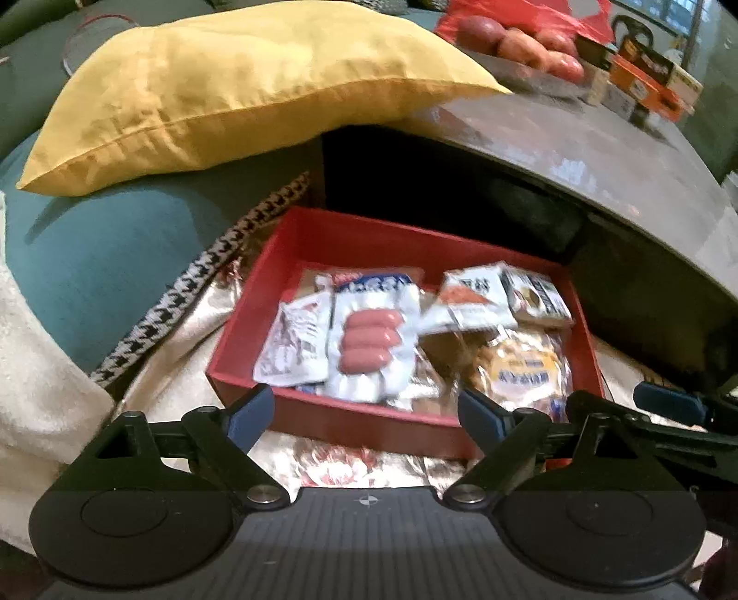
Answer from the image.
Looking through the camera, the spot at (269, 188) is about 32.2 cm away.
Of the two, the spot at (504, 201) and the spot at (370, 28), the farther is the spot at (504, 201).
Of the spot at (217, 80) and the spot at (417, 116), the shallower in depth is the spot at (217, 80).
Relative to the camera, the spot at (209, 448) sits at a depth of 7.6 cm.
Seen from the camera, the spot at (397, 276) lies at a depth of 29.5 cm.
